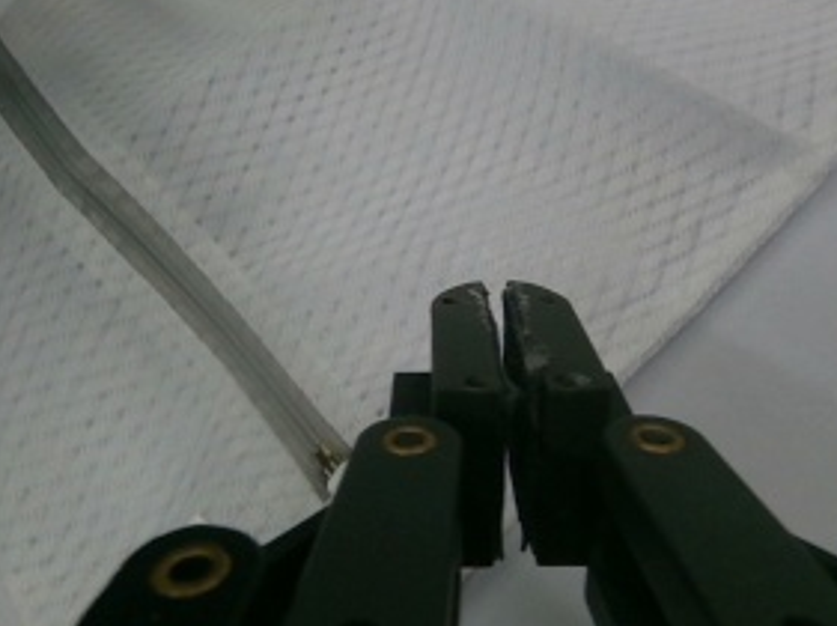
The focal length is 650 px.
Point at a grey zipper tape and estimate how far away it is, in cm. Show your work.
Location: (105, 204)
Edges: (142, 273), (178, 242)
Size in the image = sqrt((178 - 142)^2 + (273 - 242)^2) = 48 px
True size ≈ 1.4 cm
Depth = focal length * true size / size in the image = 650 * 1.4 / 48 = 19.0 cm
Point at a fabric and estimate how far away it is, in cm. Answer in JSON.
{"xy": [391, 132], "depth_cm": 19.4}
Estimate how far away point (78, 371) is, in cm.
18.5
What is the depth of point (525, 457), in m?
0.080
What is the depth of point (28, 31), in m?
0.271
